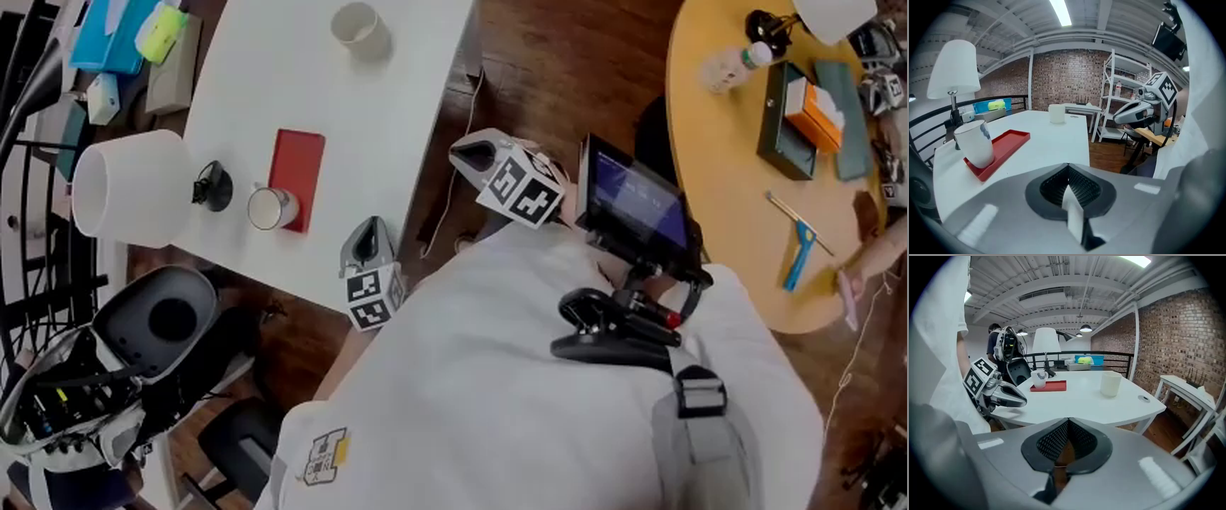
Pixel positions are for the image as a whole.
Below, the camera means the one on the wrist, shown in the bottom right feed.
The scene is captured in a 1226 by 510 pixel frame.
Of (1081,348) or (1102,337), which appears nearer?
(1102,337)

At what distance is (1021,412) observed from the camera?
232mm

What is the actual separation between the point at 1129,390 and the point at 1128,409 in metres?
0.174

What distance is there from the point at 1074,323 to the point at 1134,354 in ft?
14.077

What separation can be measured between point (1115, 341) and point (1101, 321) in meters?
2.251

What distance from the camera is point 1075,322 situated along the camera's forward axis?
4.168 m

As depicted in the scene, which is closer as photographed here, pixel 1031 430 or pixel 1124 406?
pixel 1031 430

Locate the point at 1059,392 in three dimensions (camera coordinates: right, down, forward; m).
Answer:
(-0.045, 0.057, 0.365)

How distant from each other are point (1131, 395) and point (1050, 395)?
400 mm

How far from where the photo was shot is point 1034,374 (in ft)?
1.167

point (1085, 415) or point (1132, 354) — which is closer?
point (1085, 415)

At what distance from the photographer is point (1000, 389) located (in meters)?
0.179

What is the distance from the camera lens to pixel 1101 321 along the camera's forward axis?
3.654 metres

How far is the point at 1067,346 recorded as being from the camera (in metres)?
5.379

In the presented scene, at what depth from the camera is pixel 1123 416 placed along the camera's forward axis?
0.653 feet

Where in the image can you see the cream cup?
[1111, 383]

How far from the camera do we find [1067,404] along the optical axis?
0.280m

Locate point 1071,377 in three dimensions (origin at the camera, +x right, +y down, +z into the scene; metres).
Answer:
(0.025, -0.030, 0.574)
